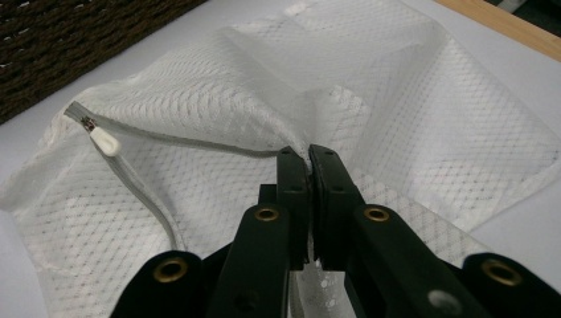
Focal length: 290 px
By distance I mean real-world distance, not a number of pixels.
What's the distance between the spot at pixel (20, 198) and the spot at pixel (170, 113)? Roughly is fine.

13cm

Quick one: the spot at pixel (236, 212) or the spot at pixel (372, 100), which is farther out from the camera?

The spot at pixel (372, 100)

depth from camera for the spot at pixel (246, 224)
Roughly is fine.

7cm

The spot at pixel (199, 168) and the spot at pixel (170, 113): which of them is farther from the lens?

The spot at pixel (199, 168)

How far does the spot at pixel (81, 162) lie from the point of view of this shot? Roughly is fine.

19cm

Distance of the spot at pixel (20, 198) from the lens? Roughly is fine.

19cm

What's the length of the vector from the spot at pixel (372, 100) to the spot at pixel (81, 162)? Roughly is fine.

22cm

